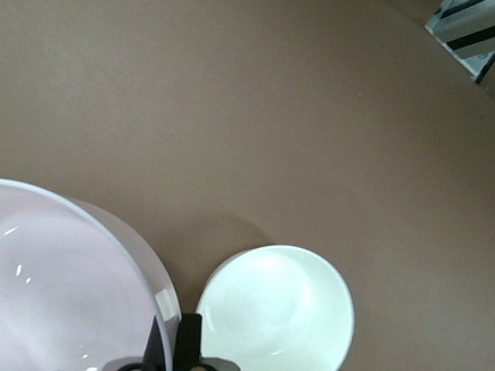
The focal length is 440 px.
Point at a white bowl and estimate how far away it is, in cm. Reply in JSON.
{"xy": [275, 305], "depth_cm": 34.3}
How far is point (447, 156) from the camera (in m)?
0.39
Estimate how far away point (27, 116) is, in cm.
32.4
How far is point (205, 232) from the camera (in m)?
0.35
